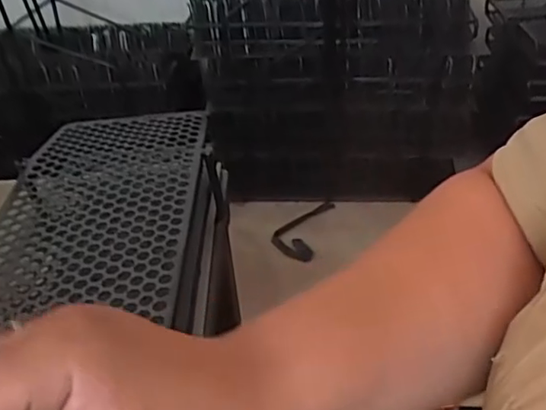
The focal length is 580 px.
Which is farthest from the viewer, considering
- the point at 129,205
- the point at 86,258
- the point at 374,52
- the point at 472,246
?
the point at 374,52

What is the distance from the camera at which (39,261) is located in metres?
0.385

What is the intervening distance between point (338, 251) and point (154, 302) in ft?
3.081

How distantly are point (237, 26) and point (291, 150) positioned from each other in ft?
1.003

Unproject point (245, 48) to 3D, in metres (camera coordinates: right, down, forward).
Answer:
(-0.054, -0.311, 1.157)

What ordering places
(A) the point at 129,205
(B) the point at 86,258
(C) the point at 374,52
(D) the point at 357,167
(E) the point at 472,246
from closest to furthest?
(E) the point at 472,246, (B) the point at 86,258, (A) the point at 129,205, (C) the point at 374,52, (D) the point at 357,167

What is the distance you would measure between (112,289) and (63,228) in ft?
0.251

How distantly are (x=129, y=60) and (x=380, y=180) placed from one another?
2.119ft

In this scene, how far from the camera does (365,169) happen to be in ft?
4.551

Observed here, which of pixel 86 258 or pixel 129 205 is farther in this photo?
pixel 129 205

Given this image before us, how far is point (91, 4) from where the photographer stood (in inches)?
53.69

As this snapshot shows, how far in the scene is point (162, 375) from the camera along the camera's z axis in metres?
0.195

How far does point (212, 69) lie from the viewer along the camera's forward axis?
3.898 ft

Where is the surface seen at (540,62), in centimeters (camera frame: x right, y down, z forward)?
(51.2, -27.3, 108.6)

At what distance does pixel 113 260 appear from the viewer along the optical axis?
38.7cm

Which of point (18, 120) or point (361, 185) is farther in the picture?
point (361, 185)

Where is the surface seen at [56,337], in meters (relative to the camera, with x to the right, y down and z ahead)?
(-0.068, 0.042, 0.189)

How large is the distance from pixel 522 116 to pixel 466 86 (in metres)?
0.138

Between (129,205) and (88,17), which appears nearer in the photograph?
(129,205)

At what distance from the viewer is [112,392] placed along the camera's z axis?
18.4 centimetres

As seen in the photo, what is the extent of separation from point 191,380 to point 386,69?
1129mm

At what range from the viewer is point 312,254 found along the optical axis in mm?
1215

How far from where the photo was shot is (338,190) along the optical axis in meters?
1.440
